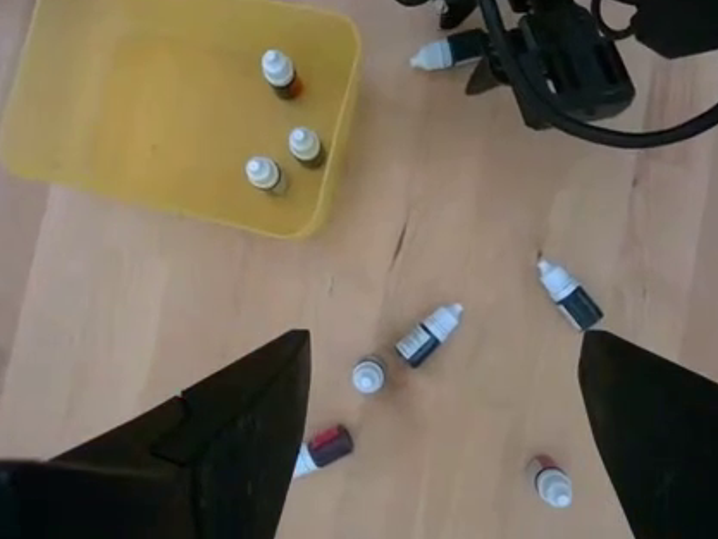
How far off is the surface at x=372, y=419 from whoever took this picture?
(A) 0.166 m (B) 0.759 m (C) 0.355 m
C
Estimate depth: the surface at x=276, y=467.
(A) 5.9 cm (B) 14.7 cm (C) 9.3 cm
C
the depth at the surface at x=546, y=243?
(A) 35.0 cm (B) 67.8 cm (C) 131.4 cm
A
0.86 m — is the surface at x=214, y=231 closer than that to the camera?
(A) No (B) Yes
B
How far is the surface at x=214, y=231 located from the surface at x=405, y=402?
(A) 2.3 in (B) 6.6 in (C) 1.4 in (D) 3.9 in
B
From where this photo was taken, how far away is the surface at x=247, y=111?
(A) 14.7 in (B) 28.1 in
A
